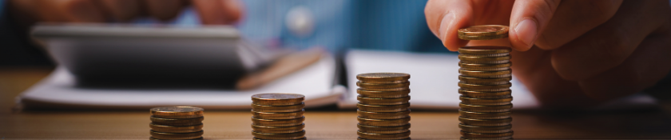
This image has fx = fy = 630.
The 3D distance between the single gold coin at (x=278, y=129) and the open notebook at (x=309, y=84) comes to 11.8cm.
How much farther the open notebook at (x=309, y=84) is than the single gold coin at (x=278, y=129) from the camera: 11.6cm.
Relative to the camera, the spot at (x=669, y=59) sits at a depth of 31.0cm.
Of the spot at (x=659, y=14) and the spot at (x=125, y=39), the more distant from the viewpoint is the spot at (x=125, y=39).
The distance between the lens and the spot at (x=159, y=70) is 38.2cm.
